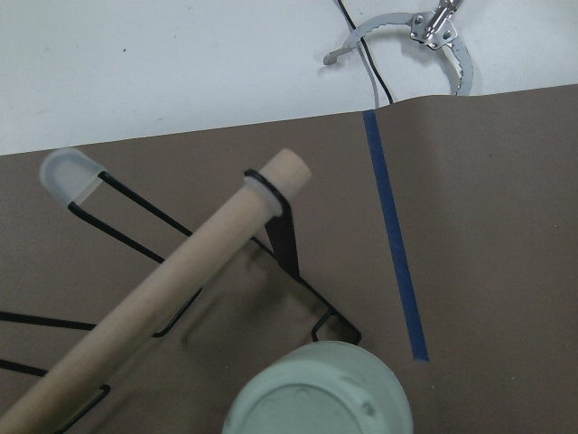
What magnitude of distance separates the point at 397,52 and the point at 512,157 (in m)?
0.218

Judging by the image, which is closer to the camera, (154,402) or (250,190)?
(250,190)

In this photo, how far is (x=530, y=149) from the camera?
0.330 m

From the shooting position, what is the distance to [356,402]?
0.443 ft

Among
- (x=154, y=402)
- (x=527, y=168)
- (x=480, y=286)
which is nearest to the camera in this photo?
(x=154, y=402)

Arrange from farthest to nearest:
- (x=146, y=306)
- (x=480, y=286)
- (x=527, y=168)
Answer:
1. (x=527, y=168)
2. (x=480, y=286)
3. (x=146, y=306)

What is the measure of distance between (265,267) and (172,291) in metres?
0.182

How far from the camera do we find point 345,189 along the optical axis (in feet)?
1.061

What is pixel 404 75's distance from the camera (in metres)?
0.477

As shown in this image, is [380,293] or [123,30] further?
[123,30]

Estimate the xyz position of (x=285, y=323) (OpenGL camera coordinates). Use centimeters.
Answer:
(-0.3, -7.2, -29.3)

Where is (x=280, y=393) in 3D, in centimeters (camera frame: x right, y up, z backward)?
(-0.3, -5.8, -14.0)

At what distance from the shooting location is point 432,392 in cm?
28.0

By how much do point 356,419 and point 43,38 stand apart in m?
0.560

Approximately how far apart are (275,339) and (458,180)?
182mm

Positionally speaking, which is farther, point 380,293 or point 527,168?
point 527,168

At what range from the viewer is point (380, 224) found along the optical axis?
0.315m

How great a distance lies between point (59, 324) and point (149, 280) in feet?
0.708

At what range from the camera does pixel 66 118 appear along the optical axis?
1.540 ft

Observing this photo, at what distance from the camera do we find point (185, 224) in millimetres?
316

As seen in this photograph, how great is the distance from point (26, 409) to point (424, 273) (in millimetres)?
254

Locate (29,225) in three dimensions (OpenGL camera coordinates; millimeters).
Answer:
(-197, -5, -318)

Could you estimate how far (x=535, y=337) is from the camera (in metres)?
0.289
